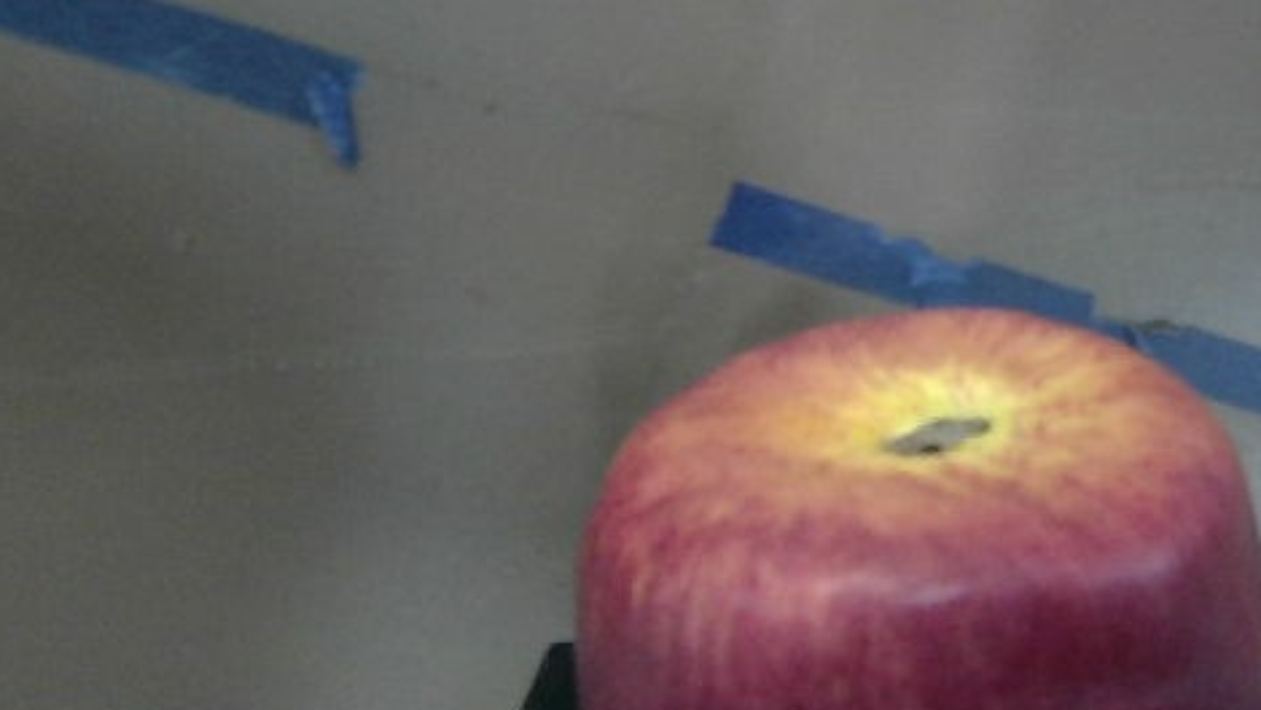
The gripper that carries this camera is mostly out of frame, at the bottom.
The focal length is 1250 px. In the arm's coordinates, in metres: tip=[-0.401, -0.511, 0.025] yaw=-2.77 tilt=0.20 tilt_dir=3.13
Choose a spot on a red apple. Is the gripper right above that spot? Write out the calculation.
Red apple: pixel (926, 617)
Where the gripper would land: (913, 686)
Error right in the picture: about -0.003 m
Error up in the picture: about 0.019 m
Picture right, in the arm's axes = (cos(yaw), sin(yaw)) = (cos(-2.77), sin(-2.77)) = (-0.932, -0.363)
Picture up, in the arm's axes = (-sin(yaw), cos(yaw)) = (0.363, -0.932)
Move = error right * picture right + error up * picture up = -0.003 * (-0.932, -0.363) + 0.019 * (0.363, -0.932) = (0.010, -0.017) m
Target = tip + move = (-0.401, -0.511) + (0.010, -0.017) = (-0.391, -0.528) m
Length of the move = sqrt(0.010^2 + (-0.017)^2) = 0.01972 m
Lined up (within 0.02 m)? 0.01972 < 0.02, so yes
